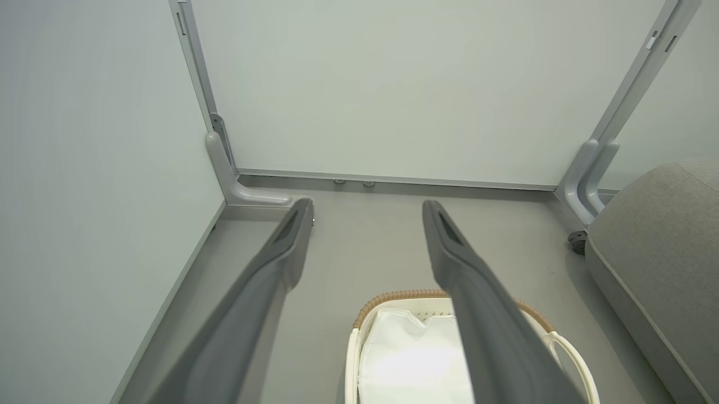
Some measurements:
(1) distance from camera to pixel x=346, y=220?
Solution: ~736 mm
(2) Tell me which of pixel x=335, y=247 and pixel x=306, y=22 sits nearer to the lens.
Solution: Pixel x=306, y=22
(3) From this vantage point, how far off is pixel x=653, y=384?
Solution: ~456 mm
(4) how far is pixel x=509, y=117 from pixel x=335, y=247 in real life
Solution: ~524 mm
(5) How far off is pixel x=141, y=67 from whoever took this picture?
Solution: ~364 mm
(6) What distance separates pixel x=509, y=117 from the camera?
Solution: ~657 mm
